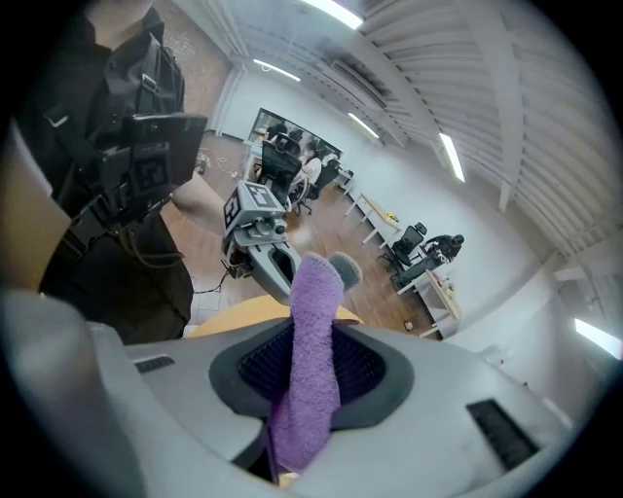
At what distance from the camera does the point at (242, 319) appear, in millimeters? About 450 millimeters.
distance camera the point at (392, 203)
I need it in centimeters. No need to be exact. Somewhere near 400 centimeters.
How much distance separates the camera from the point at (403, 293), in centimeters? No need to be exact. 273 centimeters.
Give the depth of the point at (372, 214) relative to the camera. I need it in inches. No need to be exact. It's roughly 182 inches from the lens.
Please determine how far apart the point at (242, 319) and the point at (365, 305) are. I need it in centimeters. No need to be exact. About 192 centimeters apart.
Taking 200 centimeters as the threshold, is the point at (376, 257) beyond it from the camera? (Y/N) Y
